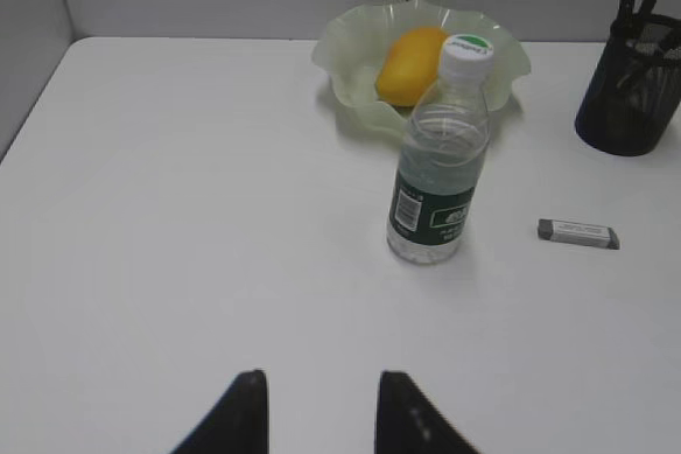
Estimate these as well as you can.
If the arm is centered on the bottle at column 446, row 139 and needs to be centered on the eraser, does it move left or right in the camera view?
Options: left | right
right
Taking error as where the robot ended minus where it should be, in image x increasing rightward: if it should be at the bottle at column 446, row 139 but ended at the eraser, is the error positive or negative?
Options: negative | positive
positive
